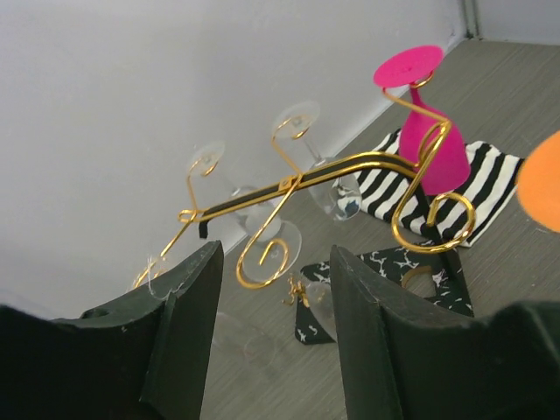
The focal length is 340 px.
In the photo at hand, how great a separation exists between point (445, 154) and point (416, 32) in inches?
20.81

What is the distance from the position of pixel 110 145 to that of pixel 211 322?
1.866ft

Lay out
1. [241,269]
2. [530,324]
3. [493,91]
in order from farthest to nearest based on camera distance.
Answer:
[493,91] > [241,269] > [530,324]

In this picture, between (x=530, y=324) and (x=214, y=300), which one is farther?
(x=214, y=300)

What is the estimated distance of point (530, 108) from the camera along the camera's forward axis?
0.608 m

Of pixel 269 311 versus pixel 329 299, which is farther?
pixel 269 311

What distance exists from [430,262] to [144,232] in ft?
1.763

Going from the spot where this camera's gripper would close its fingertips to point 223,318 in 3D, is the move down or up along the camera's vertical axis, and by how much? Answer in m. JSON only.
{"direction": "down", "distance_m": 0.116}

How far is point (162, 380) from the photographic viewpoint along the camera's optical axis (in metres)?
0.074

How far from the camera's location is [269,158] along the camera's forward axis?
2.495 feet

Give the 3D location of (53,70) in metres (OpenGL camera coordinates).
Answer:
(-0.345, 0.215, -0.516)

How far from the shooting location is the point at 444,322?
65mm

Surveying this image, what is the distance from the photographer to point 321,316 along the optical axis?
0.374m

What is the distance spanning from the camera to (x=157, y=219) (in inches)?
27.61

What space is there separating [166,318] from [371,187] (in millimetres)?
638

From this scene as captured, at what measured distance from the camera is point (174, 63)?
58.9cm

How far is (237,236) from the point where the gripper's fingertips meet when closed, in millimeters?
667

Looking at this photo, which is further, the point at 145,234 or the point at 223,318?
the point at 145,234

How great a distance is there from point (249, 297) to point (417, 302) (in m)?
0.614

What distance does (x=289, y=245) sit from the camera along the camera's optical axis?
29.8cm

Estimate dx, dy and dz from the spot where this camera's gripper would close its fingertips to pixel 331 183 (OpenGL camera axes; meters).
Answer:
(0.074, 0.057, -0.333)

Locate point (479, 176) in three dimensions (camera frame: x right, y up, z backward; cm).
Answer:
(33.1, 5.9, -56.6)

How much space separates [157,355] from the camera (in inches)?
2.79

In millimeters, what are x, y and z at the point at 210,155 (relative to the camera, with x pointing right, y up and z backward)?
(-102, 83, -503)

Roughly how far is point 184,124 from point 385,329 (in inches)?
24.96

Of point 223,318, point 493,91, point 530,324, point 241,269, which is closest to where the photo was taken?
point 530,324

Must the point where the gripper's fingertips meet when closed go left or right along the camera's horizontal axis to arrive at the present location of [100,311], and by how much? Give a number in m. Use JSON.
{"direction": "left", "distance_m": 0.038}
